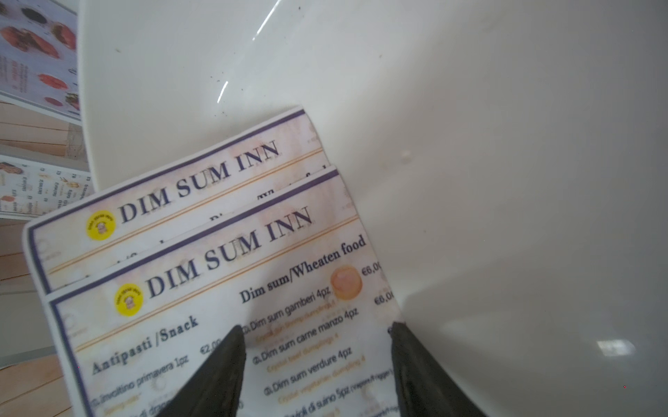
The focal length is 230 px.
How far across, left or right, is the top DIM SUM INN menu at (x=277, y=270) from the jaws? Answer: left 2.0cm
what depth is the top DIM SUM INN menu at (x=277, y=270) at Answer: approximately 10.1cm
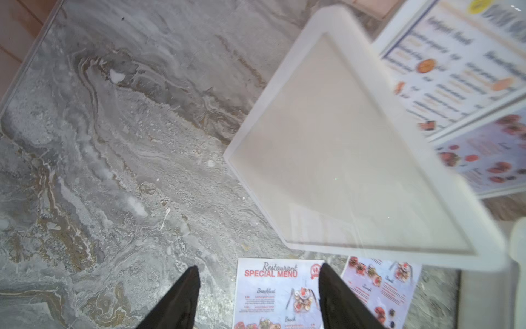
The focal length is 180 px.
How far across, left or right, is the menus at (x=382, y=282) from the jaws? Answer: right 20.9cm
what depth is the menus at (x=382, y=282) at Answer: approximately 30.9cm
